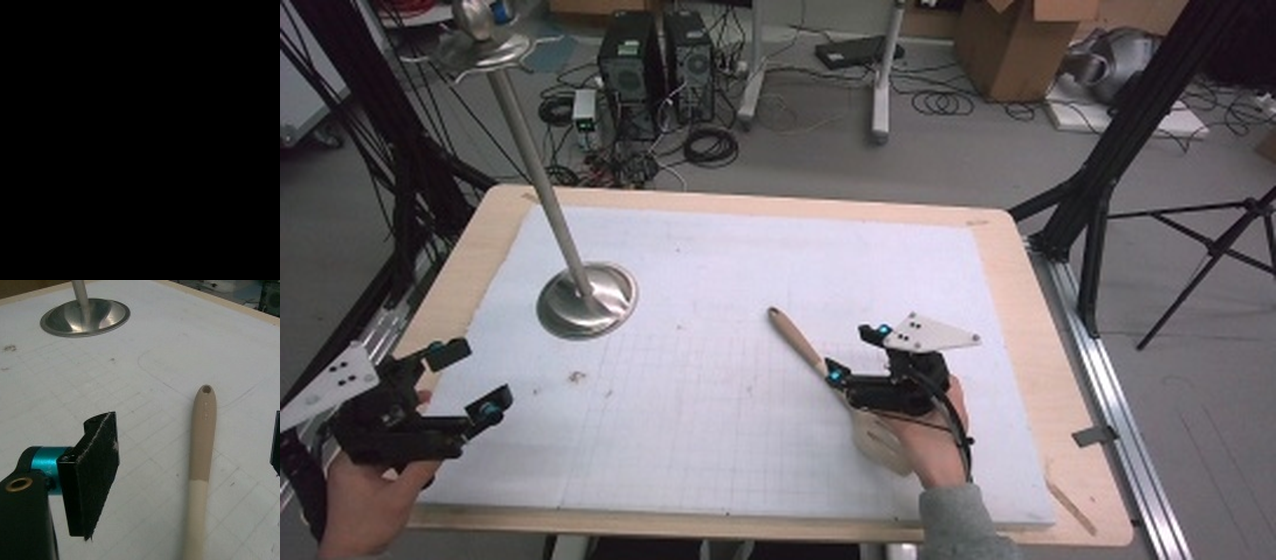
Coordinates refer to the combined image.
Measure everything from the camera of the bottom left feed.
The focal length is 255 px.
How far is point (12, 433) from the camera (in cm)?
24.2
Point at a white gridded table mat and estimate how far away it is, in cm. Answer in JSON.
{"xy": [10, 408], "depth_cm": 26.8}
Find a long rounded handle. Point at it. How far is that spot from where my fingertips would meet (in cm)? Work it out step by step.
Where the fingertips would meet: pixel (189, 434), depth ≈ 11.2 cm
Long rounded handle: pixel (201, 455), depth ≈ 21.2 cm
Forward = object depth - fingertip depth = 21.2 - 11.2 = 10.0 cm
Right of the fingertips ≈ 1.8 cm
Down from the fingertips ≈ 2.4 cm
Distance = √(forward² + right² + down²) = √(10.0² + 1.8² + 2.4²) = 10.4 cm
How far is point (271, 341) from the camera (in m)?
0.361
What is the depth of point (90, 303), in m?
0.431
